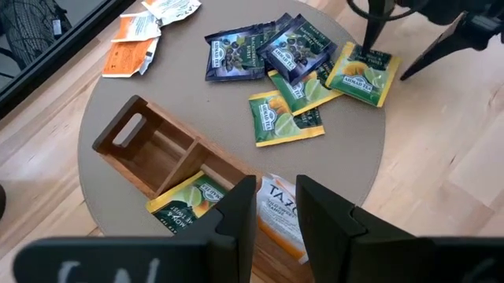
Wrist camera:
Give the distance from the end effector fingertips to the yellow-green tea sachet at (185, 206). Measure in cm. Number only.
14.8
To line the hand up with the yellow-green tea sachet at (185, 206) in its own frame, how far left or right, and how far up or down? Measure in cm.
left by 7.3 and down by 7.8
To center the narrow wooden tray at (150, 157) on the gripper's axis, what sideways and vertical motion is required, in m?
left by 0.132 and down by 0.061
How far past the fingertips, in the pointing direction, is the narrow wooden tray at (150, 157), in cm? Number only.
17.6
